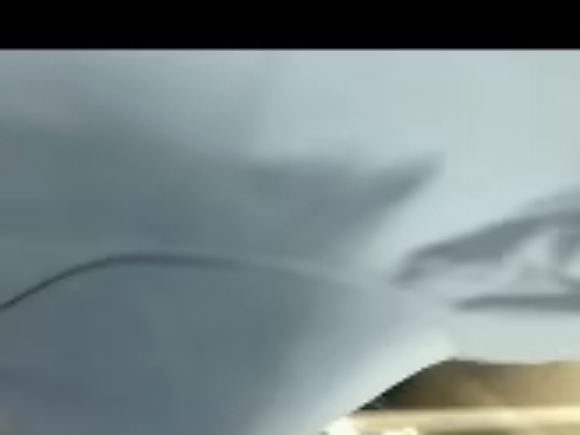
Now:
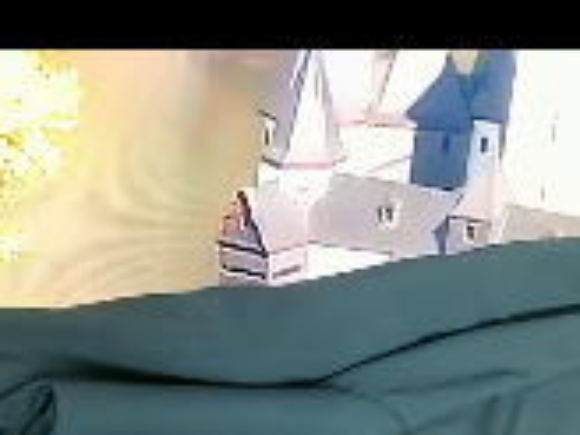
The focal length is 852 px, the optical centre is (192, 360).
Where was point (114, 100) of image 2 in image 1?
out of view
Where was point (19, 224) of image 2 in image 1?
out of view
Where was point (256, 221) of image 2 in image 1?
out of view
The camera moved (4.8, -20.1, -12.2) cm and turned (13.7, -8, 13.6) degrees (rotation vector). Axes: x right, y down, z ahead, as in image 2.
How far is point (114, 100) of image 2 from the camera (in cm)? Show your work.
In image 1: out of view, so can't triangulate
Depth by eye ≈ 31.1 cm
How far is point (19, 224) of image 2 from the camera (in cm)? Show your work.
In image 1: out of view, so can't triangulate
Depth by eye ≈ 30.5 cm
